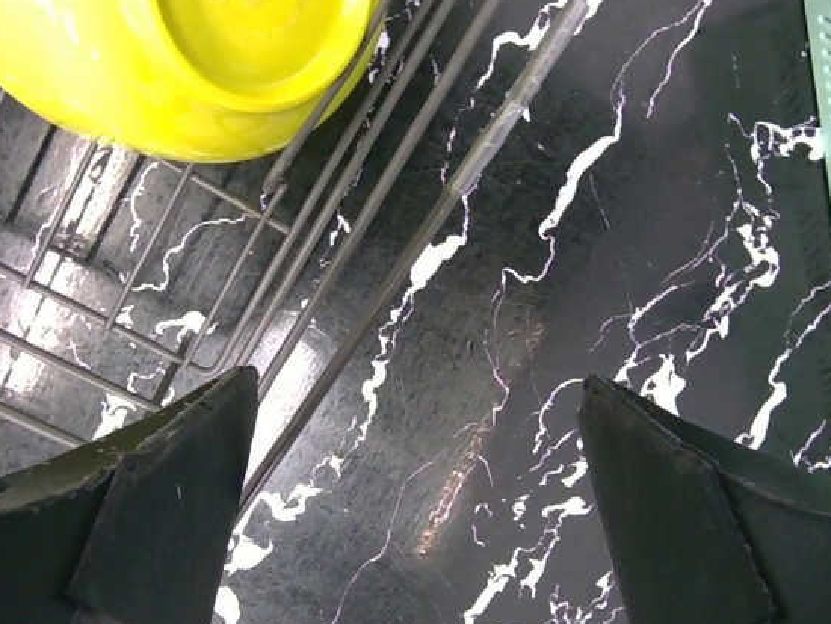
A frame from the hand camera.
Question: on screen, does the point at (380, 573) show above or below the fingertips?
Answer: Below

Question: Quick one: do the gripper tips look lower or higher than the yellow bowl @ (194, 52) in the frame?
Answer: Lower

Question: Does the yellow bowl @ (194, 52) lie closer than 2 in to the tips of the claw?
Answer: Nope

